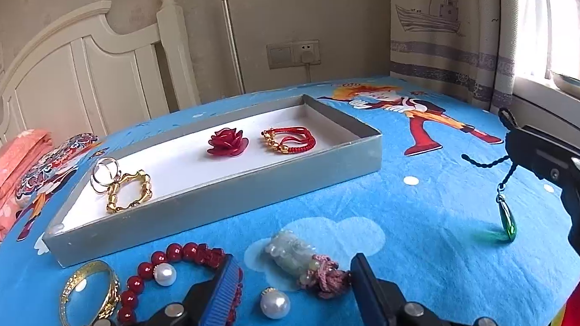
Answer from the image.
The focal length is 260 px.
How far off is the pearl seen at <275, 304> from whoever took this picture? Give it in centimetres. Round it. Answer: approx. 11 centimetres
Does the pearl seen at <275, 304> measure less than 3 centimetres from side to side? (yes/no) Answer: yes
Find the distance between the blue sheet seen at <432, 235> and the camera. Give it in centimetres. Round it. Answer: approx. 14 centimetres
